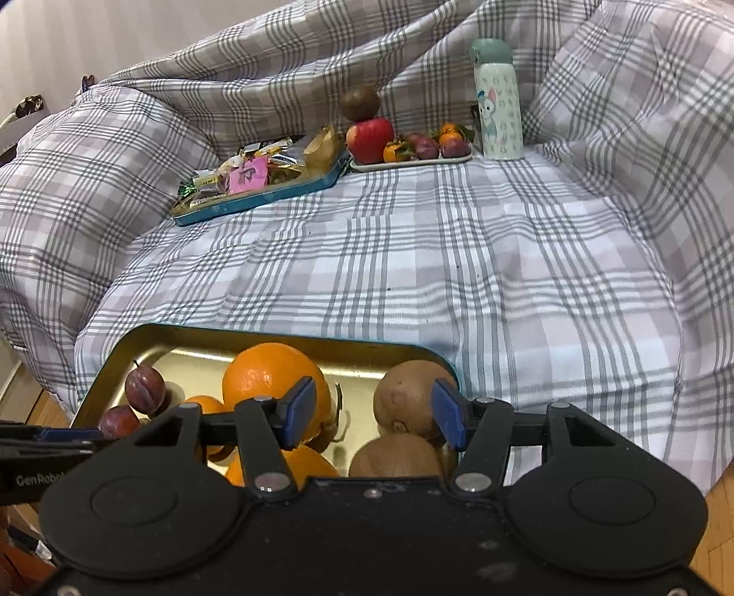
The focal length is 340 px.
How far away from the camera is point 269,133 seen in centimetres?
61.0

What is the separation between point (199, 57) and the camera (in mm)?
458

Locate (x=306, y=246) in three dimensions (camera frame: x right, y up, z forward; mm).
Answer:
(-76, 59, 367)

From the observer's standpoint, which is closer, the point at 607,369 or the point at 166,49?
the point at 607,369

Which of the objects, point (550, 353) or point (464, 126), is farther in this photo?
point (464, 126)

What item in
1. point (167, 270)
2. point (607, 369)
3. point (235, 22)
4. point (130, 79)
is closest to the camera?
point (607, 369)

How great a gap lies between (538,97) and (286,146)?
44.3 centimetres

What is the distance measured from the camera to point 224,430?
0.086m

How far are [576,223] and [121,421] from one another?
45.5cm

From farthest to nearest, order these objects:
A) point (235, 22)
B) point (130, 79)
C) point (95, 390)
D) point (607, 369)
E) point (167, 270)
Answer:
point (130, 79) > point (235, 22) > point (167, 270) > point (95, 390) > point (607, 369)

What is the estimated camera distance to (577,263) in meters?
0.263

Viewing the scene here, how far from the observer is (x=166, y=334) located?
0.280 m

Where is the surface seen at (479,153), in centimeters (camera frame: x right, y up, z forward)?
(16.0, 22.8, 47.8)

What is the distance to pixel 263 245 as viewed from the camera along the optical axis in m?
0.387

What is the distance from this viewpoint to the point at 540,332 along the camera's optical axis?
22.2 centimetres

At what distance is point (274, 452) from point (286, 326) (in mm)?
209

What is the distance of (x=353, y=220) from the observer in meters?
0.370

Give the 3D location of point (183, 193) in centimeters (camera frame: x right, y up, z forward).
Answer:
(-34.1, 19.0, 51.7)

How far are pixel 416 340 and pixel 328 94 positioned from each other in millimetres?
505

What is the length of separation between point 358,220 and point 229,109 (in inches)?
16.74

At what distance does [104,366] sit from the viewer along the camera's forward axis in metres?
0.240

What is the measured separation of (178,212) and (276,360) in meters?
0.439

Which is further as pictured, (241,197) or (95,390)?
(241,197)
